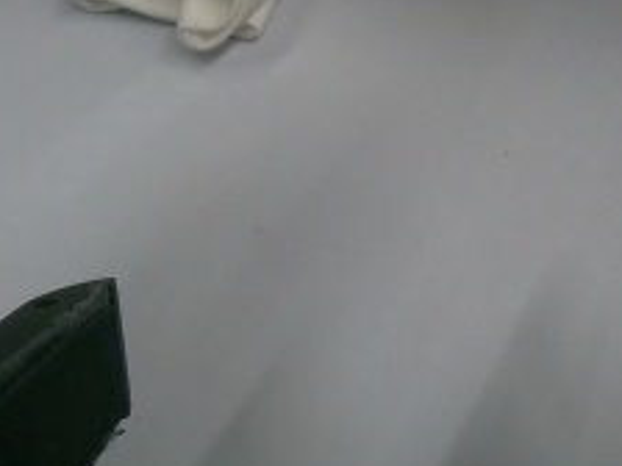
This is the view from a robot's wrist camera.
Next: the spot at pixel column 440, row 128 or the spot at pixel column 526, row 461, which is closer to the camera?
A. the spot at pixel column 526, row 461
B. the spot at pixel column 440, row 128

A

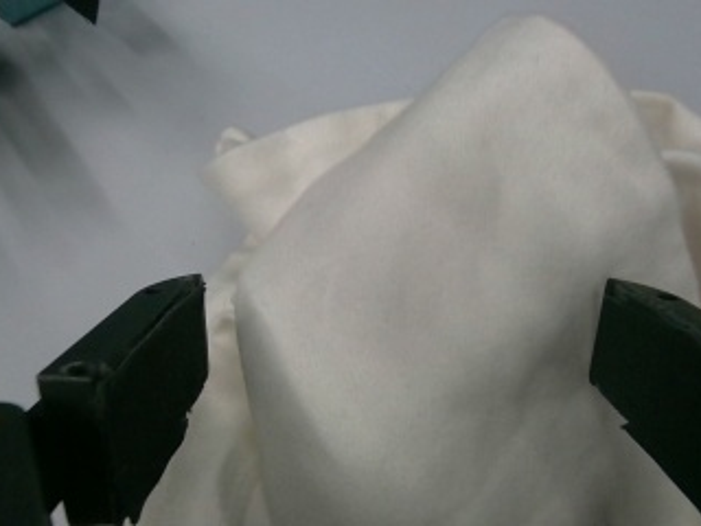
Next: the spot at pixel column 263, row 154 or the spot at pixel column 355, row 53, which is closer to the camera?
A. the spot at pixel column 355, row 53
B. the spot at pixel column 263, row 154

B

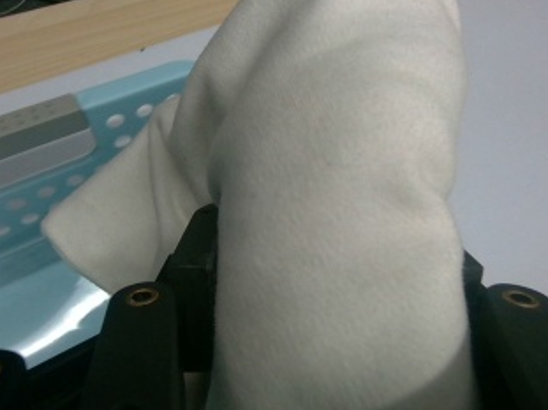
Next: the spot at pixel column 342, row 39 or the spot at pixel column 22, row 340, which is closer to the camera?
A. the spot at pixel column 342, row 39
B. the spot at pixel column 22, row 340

A

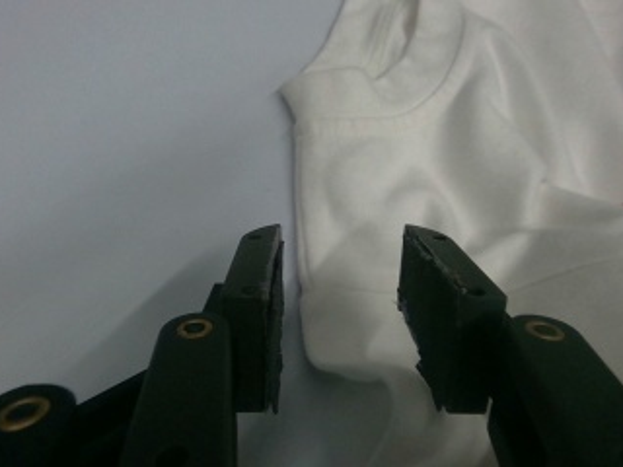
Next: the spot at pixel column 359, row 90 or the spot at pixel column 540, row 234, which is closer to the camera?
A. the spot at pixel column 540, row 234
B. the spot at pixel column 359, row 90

A

